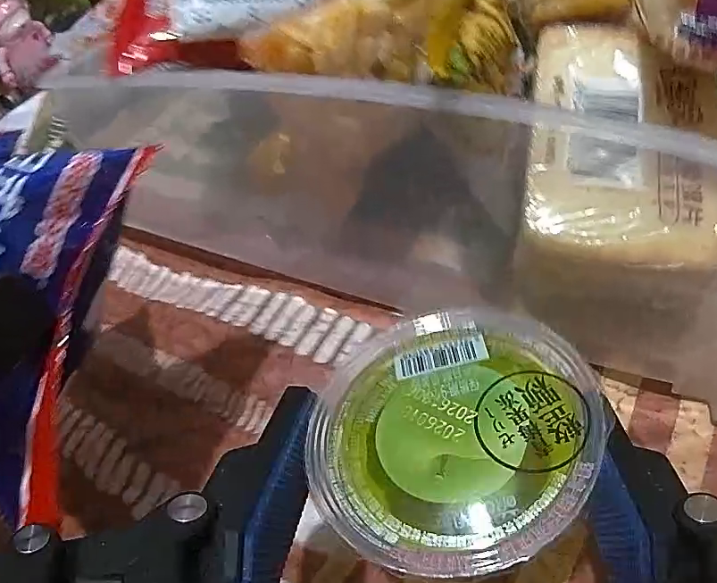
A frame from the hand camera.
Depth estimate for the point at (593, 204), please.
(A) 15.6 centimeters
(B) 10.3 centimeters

B

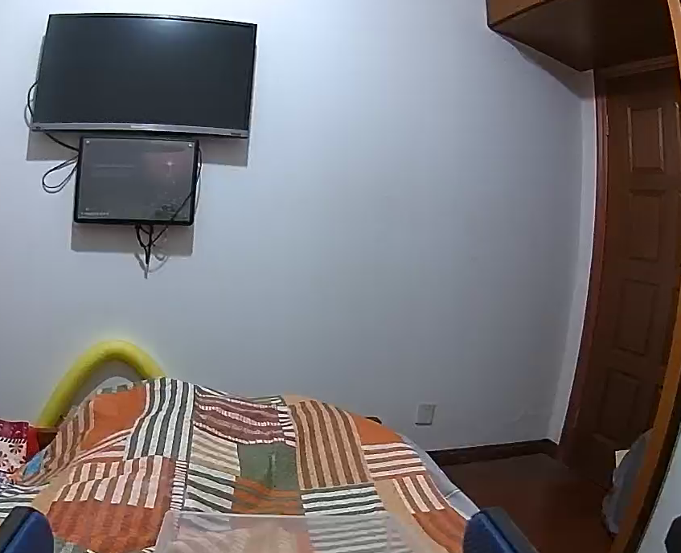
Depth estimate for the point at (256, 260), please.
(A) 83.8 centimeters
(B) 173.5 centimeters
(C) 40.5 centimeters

B

